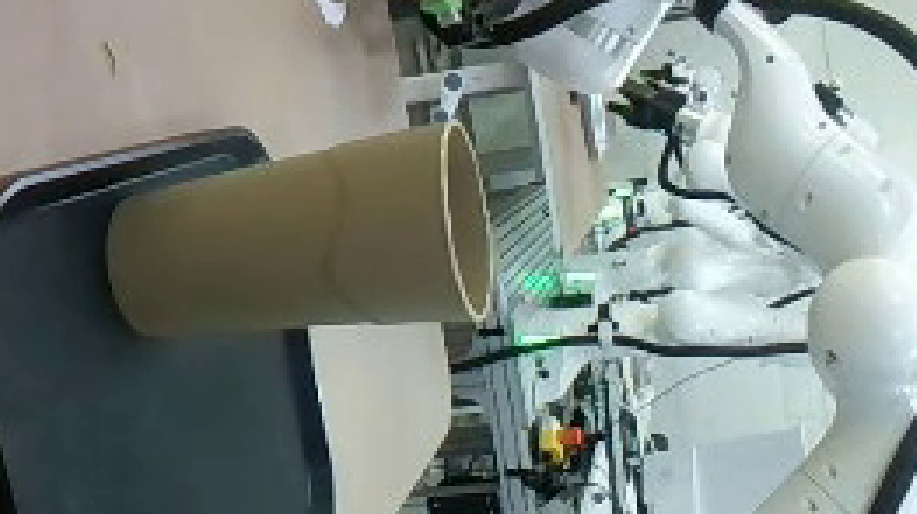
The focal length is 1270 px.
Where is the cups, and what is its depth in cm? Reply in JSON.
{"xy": [299, 225], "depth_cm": 51.4}
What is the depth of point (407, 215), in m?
0.496
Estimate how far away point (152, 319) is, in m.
0.559
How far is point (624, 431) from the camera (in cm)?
304.2
